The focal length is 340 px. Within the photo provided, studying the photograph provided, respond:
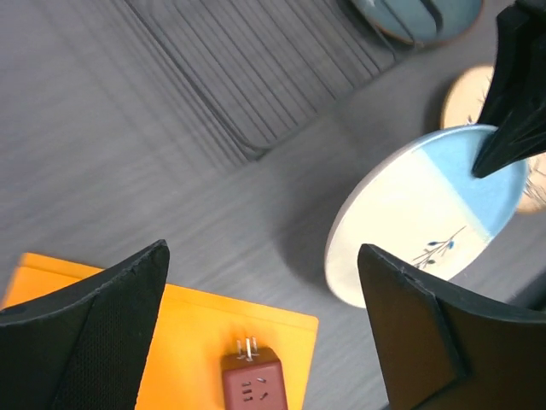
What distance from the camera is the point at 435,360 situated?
3.24 inches

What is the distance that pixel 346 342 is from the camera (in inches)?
14.84

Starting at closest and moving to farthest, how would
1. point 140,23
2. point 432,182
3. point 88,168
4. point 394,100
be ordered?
1. point 432,182
2. point 88,168
3. point 140,23
4. point 394,100

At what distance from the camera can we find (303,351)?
36.6 cm

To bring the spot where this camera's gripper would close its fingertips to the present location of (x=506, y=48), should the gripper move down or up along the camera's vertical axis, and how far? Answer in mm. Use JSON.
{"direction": "up", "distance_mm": 126}

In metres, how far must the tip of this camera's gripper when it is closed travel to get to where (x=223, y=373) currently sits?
0.204

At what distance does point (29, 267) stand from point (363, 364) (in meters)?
0.368

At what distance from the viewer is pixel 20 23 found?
14.67 inches

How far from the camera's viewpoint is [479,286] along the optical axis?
0.417m

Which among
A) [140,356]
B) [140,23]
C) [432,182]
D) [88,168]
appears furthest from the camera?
[140,23]

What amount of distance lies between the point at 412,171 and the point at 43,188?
1.185 ft

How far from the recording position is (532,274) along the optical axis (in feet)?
1.424

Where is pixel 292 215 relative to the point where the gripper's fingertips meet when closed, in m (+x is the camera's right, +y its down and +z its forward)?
(0.025, -0.008, 0.241)

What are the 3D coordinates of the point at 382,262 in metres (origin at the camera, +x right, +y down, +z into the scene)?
(0.039, 0.020, 0.119)

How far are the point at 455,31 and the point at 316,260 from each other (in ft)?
1.203

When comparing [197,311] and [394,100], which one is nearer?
[197,311]

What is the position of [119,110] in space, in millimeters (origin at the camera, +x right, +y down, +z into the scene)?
(-175, -109, 376)

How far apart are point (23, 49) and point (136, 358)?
0.414m

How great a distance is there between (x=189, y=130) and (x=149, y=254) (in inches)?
11.26

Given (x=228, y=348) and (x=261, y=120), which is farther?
(x=261, y=120)

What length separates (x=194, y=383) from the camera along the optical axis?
0.341 m

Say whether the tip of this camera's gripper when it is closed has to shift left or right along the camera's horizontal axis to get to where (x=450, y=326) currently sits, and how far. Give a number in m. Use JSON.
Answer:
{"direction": "right", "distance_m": 0.044}

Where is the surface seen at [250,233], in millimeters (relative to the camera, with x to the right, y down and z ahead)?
(-26, 30, 379)

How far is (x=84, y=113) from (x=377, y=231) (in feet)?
1.101

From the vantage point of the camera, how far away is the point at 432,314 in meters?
0.083

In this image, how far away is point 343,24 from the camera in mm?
446
